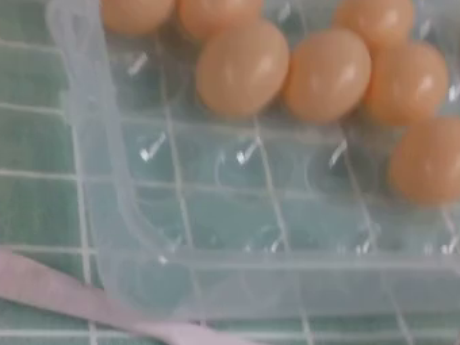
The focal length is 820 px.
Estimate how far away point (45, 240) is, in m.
0.345
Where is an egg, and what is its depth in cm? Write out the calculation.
Position in the image: (242, 62)
Edge pixels: (197, 87), (289, 55)
Size in the image = sqrt((289 - 197)^2 + (87 - 55)^2) = 97 px
True size: about 4.6 cm
Distance from the camera = focal length * true size / size in the image = 820 * 4.6 / 97 = 38.9 cm
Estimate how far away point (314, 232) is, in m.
0.380
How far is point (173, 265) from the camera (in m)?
0.292
